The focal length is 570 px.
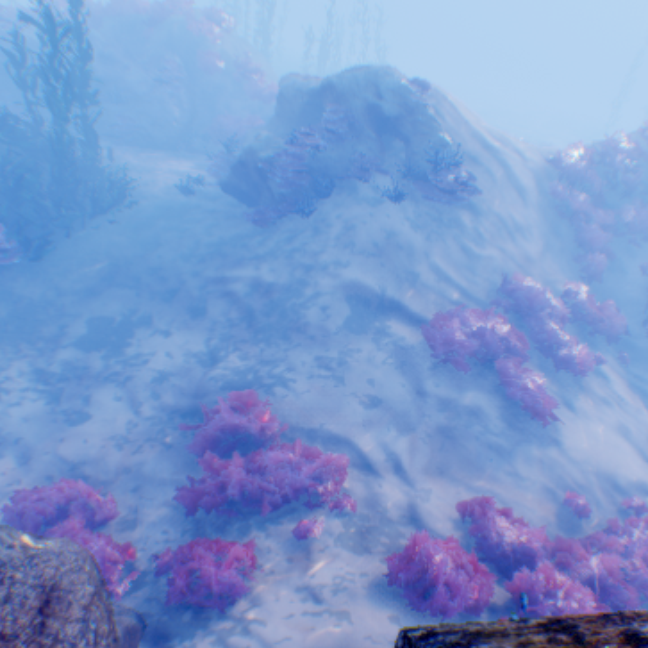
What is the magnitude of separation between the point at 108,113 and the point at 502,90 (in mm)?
52066

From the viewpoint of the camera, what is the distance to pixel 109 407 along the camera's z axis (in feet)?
36.7

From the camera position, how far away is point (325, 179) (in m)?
14.9

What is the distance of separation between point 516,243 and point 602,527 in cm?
807

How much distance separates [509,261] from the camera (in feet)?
47.5

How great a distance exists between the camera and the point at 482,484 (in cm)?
960

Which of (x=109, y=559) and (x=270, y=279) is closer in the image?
(x=109, y=559)

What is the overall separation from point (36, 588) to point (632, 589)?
291 inches

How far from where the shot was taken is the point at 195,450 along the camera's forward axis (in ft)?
31.5

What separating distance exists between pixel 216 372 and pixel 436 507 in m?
5.18

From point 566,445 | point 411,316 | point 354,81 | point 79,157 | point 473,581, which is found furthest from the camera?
point 79,157

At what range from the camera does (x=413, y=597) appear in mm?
6458

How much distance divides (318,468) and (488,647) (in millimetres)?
7413

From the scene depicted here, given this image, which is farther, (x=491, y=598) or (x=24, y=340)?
(x=24, y=340)

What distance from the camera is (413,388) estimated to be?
10925mm

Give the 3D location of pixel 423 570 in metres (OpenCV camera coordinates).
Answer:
(1.24, 3.04, 6.68)

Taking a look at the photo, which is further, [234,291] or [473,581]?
[234,291]

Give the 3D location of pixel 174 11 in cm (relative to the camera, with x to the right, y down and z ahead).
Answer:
(-625, -1322, 2649)

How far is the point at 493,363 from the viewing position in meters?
11.3

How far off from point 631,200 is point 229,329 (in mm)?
13301

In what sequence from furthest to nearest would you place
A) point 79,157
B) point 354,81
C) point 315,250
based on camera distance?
point 79,157 > point 354,81 > point 315,250

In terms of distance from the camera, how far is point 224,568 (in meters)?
7.12

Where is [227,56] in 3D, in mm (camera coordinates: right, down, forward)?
(-3815, -10900, 25134)
